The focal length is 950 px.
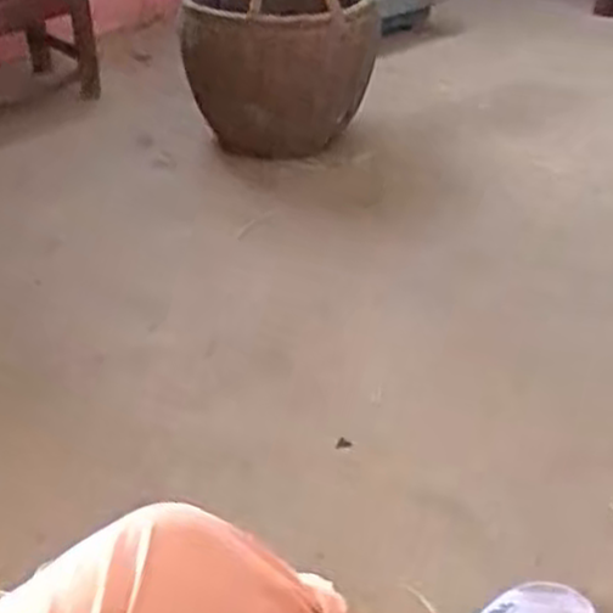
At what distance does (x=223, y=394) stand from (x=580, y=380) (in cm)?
52.5

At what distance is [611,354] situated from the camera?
4.721 feet

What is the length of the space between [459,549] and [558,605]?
138 mm

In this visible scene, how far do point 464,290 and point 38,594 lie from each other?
1181 mm

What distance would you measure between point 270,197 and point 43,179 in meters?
0.457

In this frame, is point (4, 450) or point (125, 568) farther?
point (4, 450)

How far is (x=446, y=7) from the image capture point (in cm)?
247.0

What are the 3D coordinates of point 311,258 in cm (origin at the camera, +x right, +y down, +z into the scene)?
(0.8, -8.4, 168.9)

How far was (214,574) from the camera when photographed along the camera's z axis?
587 millimetres

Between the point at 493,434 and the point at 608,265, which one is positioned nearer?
the point at 493,434

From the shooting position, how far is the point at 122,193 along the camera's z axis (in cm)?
184.1

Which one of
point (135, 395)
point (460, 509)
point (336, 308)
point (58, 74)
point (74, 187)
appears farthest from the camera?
point (58, 74)

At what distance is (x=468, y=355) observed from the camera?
1504 millimetres

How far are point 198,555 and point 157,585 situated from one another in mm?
37

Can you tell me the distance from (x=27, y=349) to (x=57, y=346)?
5.3cm

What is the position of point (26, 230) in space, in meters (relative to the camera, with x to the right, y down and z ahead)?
(-0.514, -0.139, 1.717)

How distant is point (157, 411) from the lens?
138.6cm

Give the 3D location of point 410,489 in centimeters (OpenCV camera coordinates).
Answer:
(12.7, 22.5, 116.5)

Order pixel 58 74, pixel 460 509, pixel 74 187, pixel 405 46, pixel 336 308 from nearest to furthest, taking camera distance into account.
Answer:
pixel 460 509 < pixel 336 308 < pixel 74 187 < pixel 58 74 < pixel 405 46

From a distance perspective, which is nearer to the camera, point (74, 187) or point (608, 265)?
point (608, 265)

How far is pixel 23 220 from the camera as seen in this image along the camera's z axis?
1.752 metres

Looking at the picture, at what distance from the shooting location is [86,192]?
184.3cm

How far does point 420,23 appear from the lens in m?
2.540
